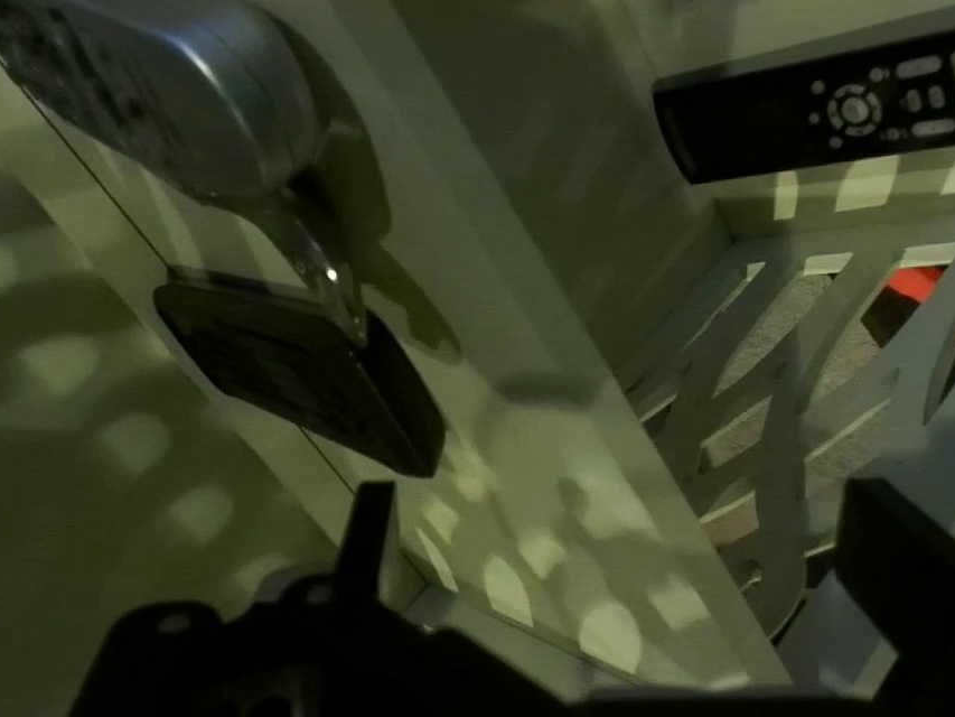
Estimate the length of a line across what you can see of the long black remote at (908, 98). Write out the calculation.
Real size ≈ 4.9 cm
Opposite edges: (899, 44), (918, 149)
Size in the image = √((918 − 899)² + (149 − 44)²) = 107 px
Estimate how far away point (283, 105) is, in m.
0.152
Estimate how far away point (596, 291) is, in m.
0.494
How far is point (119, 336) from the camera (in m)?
0.345
